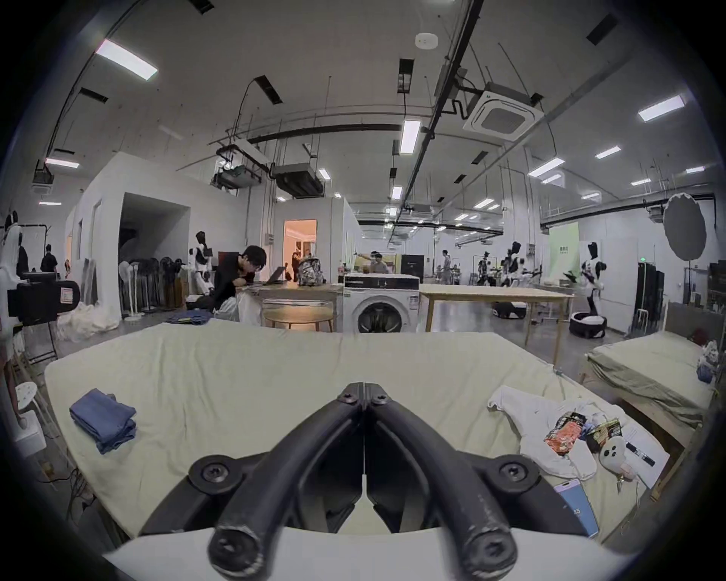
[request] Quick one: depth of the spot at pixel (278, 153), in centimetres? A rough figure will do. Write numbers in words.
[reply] Five hundred sixty-three centimetres.
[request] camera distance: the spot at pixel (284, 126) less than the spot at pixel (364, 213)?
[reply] Yes.
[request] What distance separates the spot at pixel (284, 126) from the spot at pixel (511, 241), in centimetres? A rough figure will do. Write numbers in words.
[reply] Seven hundred fifty-three centimetres.
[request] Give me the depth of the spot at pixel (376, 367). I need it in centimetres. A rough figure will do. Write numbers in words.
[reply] Seventy-three centimetres.
